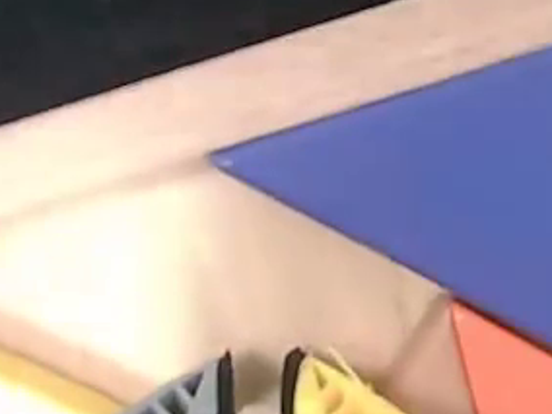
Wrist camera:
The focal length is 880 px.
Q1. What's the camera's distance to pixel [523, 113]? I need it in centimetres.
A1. 11.3 cm from the camera.

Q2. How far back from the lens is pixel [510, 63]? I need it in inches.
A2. Roughly 4.4 in from the viewpoint.

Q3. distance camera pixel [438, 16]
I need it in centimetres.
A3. It's roughly 11.1 cm from the lens.

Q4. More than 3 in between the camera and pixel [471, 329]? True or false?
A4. True

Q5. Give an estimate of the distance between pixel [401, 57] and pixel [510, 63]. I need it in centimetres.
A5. Roughly 1.4 cm in a straight line.

